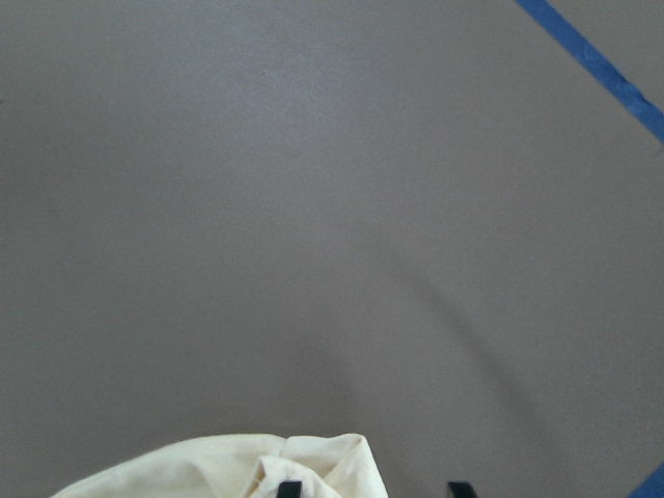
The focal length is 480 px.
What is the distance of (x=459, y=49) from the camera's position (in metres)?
0.219

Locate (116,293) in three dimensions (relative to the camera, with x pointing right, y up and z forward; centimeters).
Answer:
(-9.8, -2.1, 21.7)

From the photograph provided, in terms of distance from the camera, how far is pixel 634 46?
21.3 centimetres

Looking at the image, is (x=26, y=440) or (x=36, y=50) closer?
(x=26, y=440)

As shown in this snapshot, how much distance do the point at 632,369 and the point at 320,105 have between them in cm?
17.6

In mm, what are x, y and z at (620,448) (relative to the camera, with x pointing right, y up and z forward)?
(118, -82, 195)

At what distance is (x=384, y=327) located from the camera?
207mm

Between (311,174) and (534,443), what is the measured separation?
14.8 centimetres

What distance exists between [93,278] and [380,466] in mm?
151

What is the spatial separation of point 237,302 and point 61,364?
84mm

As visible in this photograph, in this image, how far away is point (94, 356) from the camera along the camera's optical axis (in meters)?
0.214

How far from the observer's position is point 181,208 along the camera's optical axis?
0.220 metres

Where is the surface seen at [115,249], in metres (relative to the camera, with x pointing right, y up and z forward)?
(-0.099, -0.001, 0.219)

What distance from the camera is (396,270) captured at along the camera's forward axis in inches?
8.25

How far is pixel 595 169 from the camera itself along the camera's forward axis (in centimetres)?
20.8

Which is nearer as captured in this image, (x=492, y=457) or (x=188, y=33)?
(x=492, y=457)

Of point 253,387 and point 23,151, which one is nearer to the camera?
point 253,387

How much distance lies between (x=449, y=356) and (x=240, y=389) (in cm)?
9.1

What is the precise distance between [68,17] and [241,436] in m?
0.215

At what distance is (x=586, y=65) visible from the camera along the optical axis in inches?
8.41

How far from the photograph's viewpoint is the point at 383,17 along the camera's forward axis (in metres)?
0.223
